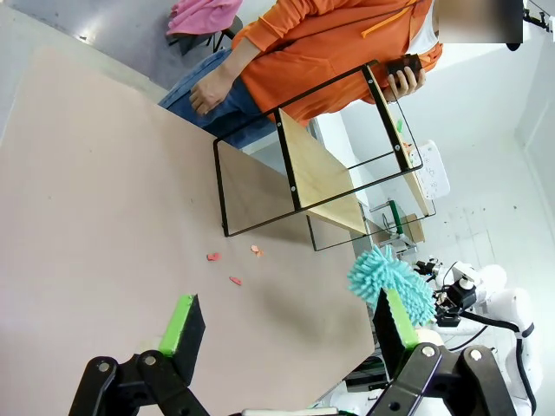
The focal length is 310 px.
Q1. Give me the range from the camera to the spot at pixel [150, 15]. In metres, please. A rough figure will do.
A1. 1.8 meters

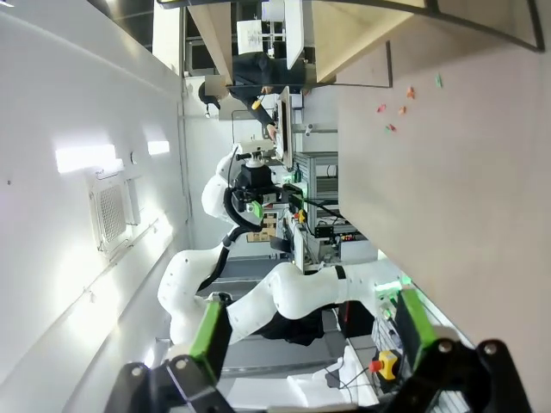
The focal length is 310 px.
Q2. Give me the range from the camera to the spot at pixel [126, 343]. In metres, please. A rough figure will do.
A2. 3.0 meters

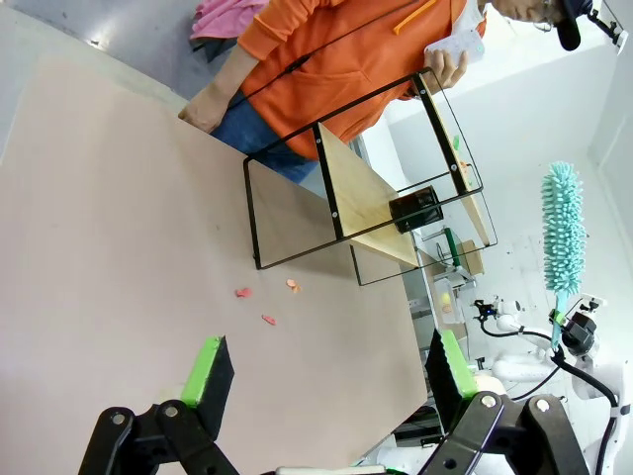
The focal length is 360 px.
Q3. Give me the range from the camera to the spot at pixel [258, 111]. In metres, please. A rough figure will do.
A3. 0.7 meters

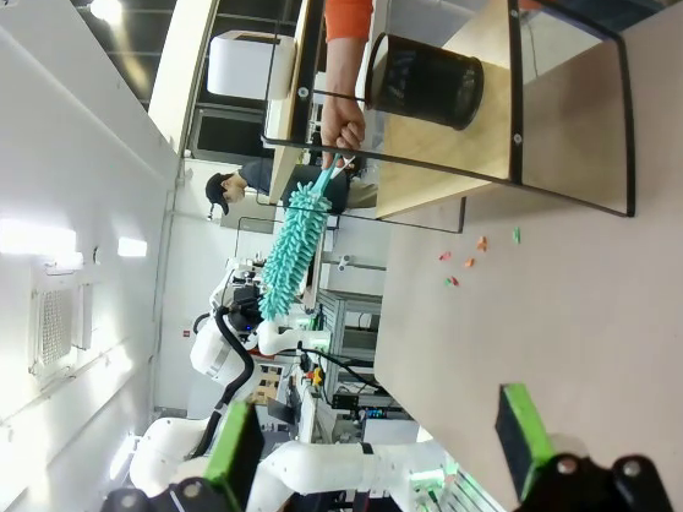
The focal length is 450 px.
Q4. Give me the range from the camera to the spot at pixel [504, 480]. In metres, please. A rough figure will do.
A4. 0.5 meters

